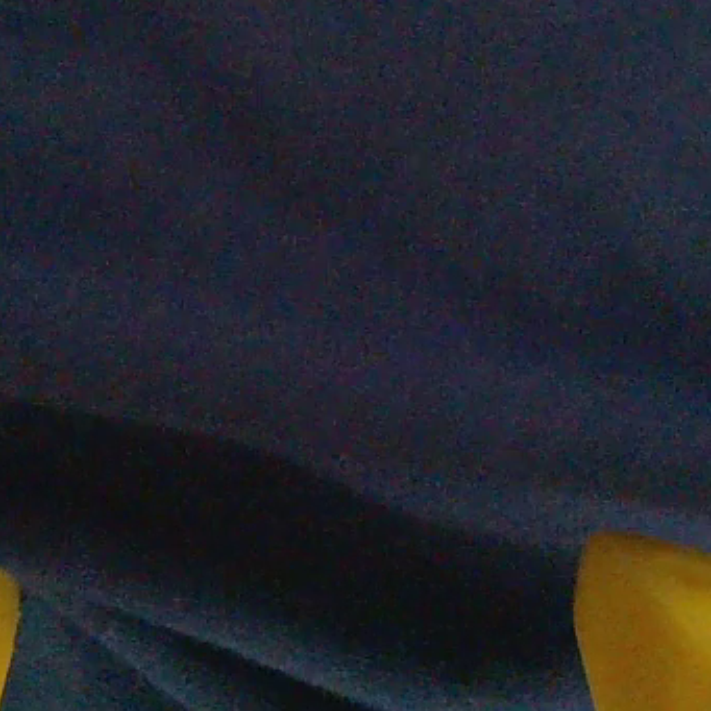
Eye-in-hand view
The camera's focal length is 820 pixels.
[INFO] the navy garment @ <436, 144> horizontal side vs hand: right
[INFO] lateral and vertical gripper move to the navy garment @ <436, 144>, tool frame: 0.6 inches to the right, then 1.8 inches up
